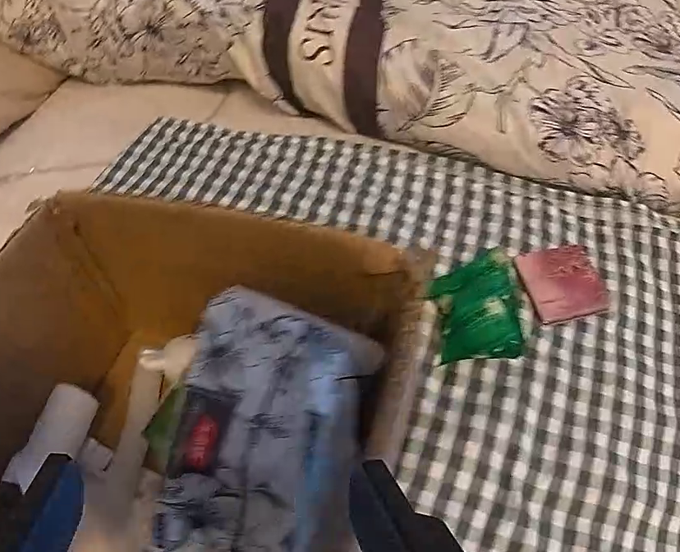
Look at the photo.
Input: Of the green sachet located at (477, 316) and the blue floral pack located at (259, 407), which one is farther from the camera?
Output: The green sachet
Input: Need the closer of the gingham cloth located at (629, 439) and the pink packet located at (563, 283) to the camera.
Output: The gingham cloth
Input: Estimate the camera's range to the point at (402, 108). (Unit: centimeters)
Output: About 45.4 centimeters
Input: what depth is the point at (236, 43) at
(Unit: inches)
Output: About 18.8 inches
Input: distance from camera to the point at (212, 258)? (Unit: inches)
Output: About 10.4 inches
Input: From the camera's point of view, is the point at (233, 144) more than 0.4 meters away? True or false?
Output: True
